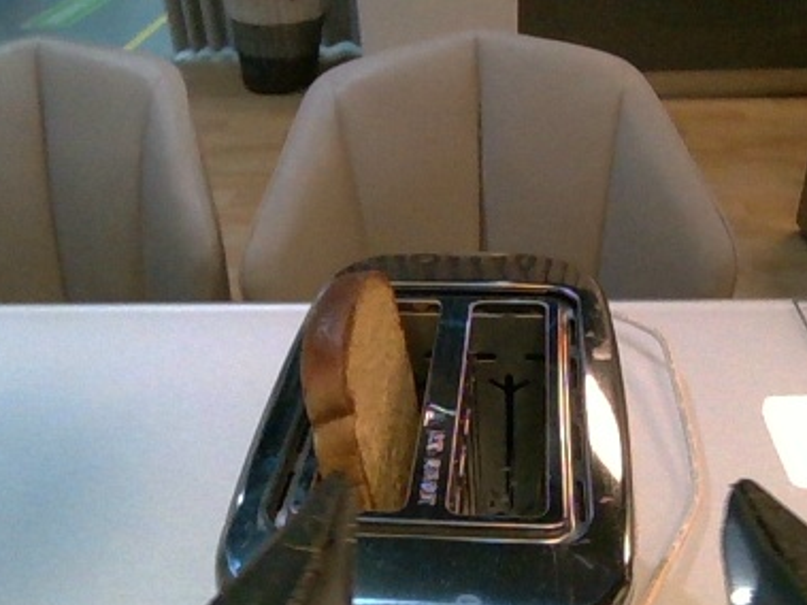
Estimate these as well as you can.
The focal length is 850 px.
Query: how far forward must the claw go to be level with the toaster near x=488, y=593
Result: The toaster near x=488, y=593 is 118 millimeters ahead.
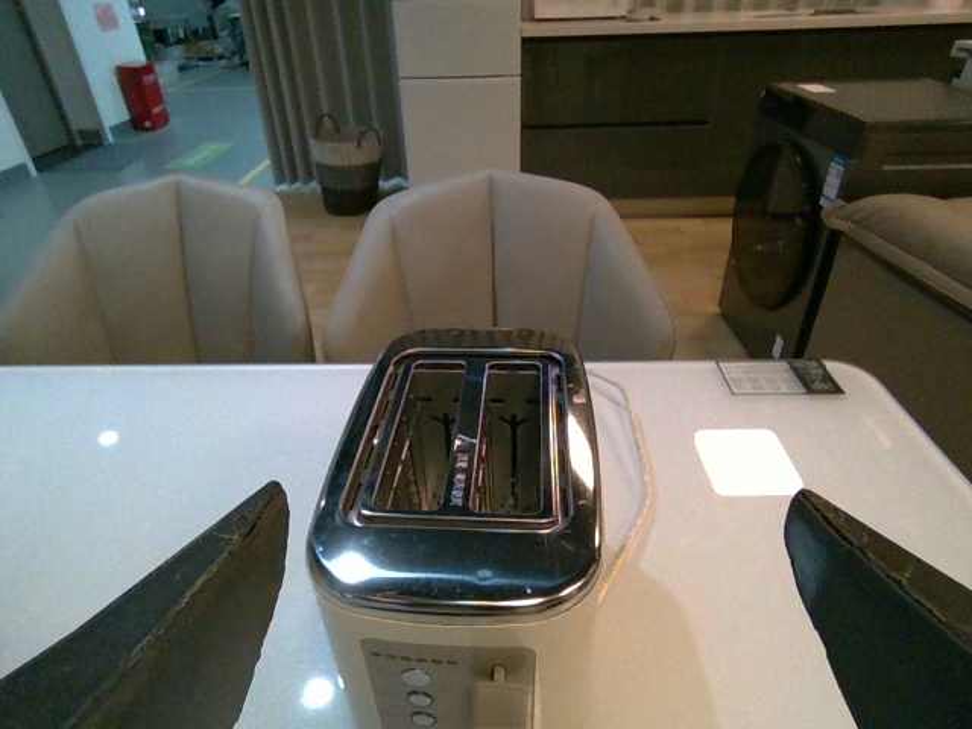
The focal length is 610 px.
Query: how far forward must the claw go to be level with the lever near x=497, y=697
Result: The lever near x=497, y=697 is 93 millimeters ahead.
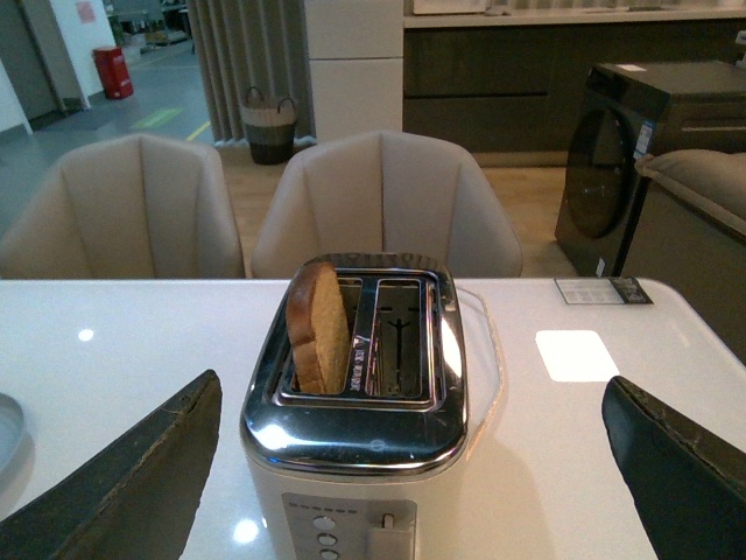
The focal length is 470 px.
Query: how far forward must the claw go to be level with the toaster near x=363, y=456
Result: The toaster near x=363, y=456 is 107 millimeters ahead.
